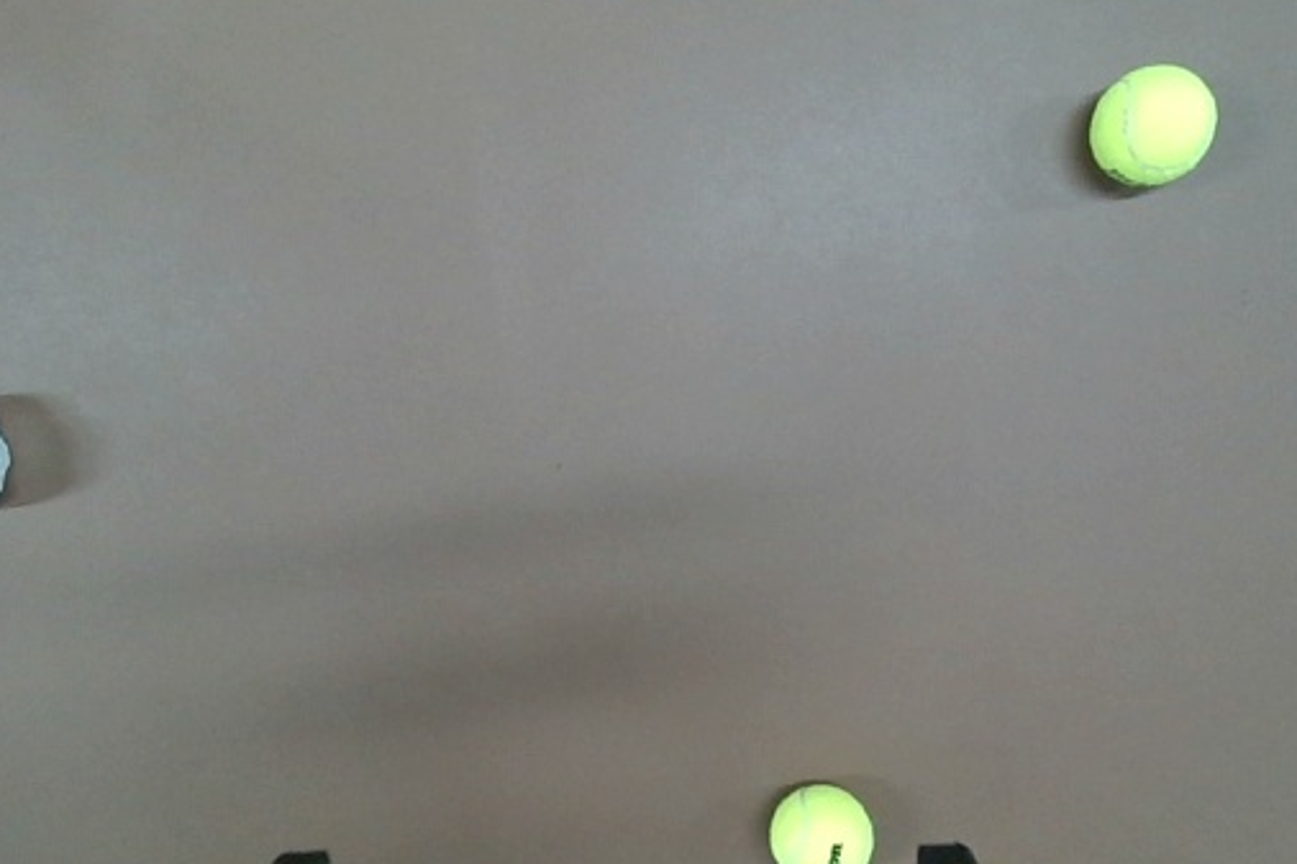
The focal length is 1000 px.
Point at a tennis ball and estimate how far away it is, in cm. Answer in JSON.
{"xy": [1157, 114], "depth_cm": 54.5}
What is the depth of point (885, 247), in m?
0.616
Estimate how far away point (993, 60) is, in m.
0.592
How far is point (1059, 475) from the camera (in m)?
0.639
